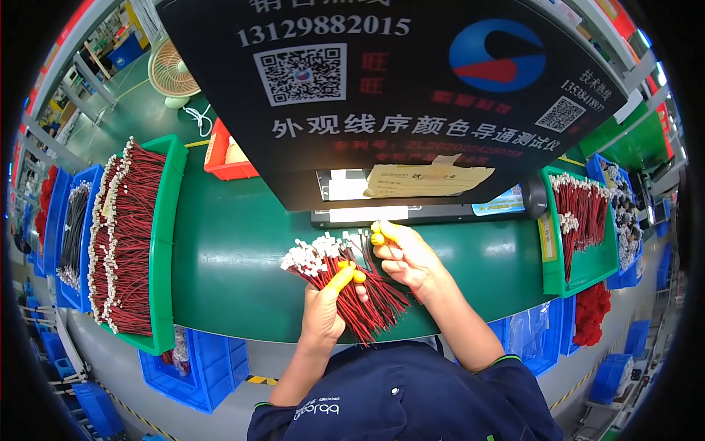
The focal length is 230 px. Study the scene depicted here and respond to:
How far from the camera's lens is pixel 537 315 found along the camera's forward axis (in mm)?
739

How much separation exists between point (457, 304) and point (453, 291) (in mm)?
22

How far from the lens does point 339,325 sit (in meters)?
0.287

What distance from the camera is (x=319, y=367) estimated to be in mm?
282

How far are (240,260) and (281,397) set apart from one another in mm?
252

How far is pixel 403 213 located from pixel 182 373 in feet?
3.668

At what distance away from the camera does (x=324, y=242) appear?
0.972 ft

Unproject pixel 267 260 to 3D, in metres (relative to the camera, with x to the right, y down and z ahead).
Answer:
(-0.141, 0.069, 0.358)

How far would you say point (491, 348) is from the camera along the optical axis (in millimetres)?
262

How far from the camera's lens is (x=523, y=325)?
2.192 feet

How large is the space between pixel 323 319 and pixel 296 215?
0.189 metres

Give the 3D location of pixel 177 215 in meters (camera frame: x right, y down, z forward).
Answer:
(-0.366, -0.007, 0.371)

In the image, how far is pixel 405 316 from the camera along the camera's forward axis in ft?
1.110

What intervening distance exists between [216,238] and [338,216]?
240mm

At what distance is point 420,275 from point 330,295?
123 mm

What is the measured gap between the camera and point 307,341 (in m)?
0.264

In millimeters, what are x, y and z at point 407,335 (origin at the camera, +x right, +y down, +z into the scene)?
(93, 194, 332)

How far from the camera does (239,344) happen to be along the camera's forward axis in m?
0.916
